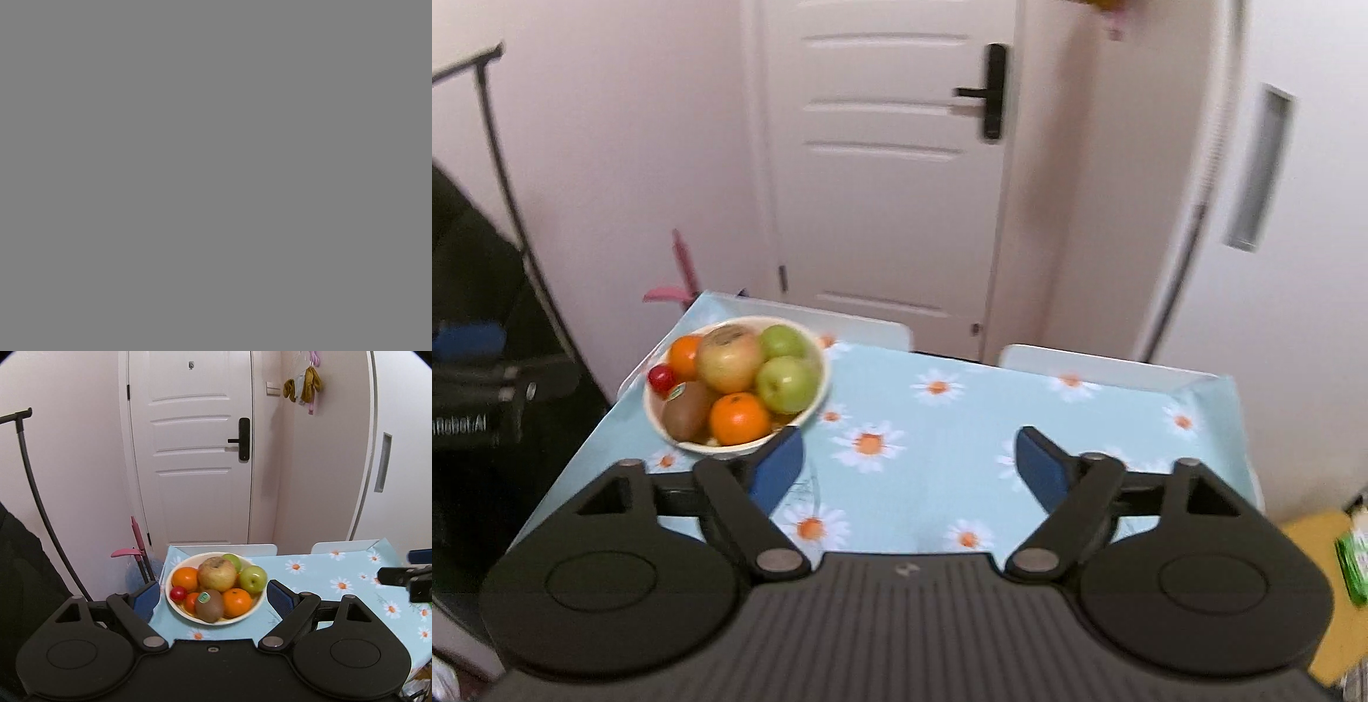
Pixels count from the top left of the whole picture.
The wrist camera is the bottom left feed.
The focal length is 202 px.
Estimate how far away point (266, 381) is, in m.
0.910
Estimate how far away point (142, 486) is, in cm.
128.1
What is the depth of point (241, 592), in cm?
34.6
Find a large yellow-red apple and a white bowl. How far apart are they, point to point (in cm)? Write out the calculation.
Large yellow-red apple: pixel (217, 574), depth ≈ 34.8 cm
White bowl: pixel (258, 603), depth ≈ 33.9 cm
Difference across the image ≈ 9.2 cm
Depth difference = 34.8 − 33.9 = 0.9 cm
Total distance = √(difference across the image² + depth difference²) = √(9.2² + 0.9²) = 9.2 cm
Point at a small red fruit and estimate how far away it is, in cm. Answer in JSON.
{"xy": [178, 593], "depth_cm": 35.3}
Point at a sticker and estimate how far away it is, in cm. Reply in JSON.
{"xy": [204, 597], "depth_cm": 32.2}
